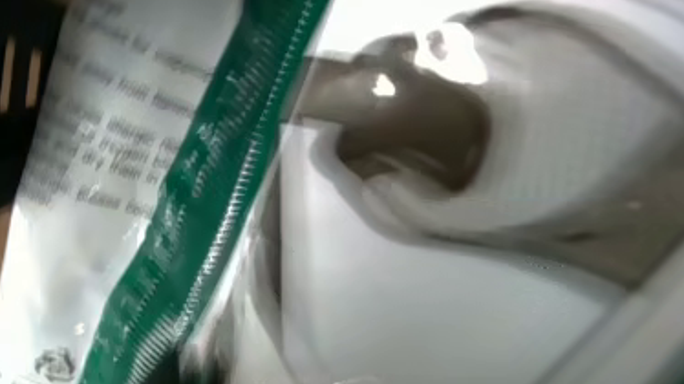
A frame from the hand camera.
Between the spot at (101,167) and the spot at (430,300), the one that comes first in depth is the spot at (430,300).
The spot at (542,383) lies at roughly 8.5 cm from the camera.
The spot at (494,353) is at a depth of 8.7 cm.
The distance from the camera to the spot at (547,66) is 7.9 cm.
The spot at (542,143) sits 8.0 cm from the camera.
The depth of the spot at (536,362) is 8.4 cm.
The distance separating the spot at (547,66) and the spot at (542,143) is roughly 1.0 cm.
